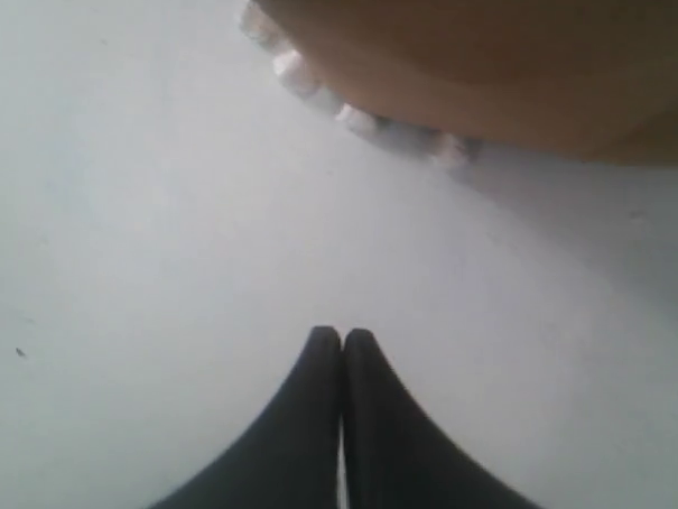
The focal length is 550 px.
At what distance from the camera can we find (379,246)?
264 mm

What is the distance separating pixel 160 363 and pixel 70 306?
0.176 feet

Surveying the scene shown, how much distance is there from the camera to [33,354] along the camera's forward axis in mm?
270

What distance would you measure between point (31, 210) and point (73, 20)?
4.25 inches

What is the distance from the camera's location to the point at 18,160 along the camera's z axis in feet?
0.960

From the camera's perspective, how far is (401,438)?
0.270 ft

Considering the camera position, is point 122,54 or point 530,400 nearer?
point 530,400

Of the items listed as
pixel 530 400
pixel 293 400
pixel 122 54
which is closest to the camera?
pixel 293 400

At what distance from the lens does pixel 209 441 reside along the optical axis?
0.256 metres

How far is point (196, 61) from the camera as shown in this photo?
29.3 cm

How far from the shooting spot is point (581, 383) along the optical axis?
0.244 meters

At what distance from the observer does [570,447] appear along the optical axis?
0.239 meters

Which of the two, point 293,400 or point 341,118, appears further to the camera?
point 341,118

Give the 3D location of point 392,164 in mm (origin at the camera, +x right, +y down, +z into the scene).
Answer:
(26, -43, 270)

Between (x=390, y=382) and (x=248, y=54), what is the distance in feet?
0.770

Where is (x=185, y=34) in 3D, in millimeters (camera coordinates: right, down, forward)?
(-81, -116, 297)

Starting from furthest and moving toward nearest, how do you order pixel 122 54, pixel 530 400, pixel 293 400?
1. pixel 122 54
2. pixel 530 400
3. pixel 293 400

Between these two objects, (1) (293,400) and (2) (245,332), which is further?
(2) (245,332)

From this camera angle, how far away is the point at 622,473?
235mm

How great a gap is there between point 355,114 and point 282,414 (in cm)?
20.6

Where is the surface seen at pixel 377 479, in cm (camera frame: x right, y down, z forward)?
(0.5, 2.8, 7.1)

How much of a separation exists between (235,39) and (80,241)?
0.423 ft

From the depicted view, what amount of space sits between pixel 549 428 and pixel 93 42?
0.295m
